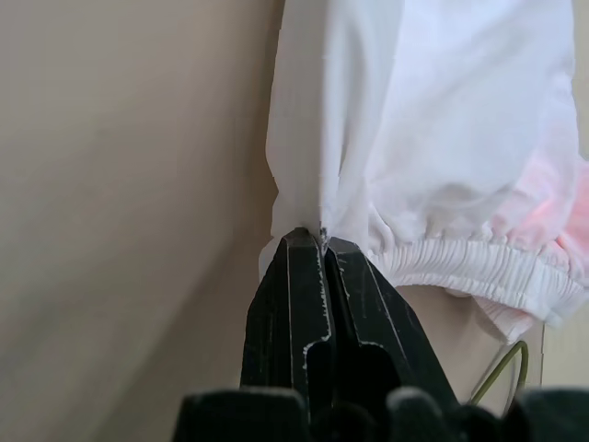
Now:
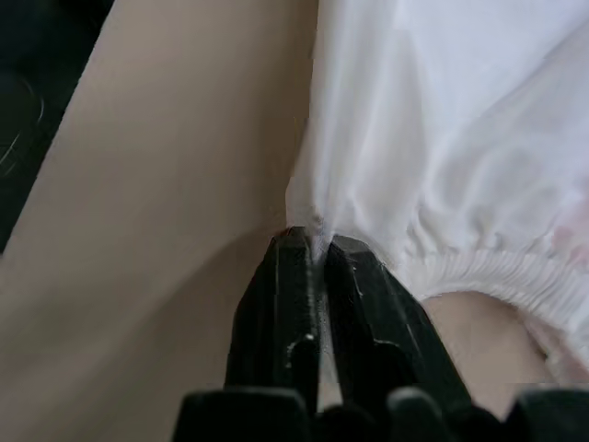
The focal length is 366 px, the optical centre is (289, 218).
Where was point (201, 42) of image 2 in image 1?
out of view
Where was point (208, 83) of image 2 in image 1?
out of view
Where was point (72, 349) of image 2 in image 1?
out of view
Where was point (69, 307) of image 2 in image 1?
out of view
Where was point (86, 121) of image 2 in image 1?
out of view
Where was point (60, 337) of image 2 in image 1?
out of view
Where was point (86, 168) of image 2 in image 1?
out of view
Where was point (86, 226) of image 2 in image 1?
out of view
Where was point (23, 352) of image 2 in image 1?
out of view
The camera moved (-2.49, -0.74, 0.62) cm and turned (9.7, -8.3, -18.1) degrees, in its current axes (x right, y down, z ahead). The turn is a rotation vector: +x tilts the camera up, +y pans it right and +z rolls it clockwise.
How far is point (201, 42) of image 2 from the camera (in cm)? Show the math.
Match in image 1: out of view, so can't triangulate
Depth ≈ 10.0 cm
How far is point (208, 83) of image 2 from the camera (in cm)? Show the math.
Match in image 1: out of view, so can't triangulate
Depth ≈ 10.2 cm
